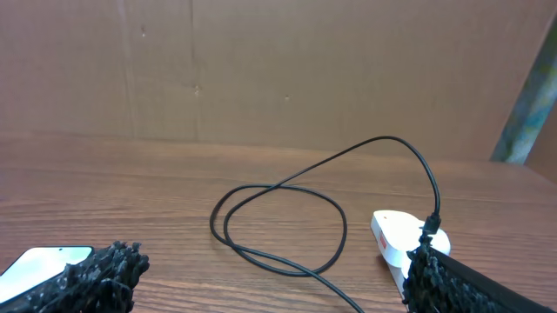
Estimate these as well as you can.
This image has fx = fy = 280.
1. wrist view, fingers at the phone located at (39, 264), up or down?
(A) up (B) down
B
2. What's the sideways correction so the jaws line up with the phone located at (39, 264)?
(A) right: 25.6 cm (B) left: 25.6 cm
B
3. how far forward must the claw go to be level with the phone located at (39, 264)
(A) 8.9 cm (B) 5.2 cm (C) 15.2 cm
C
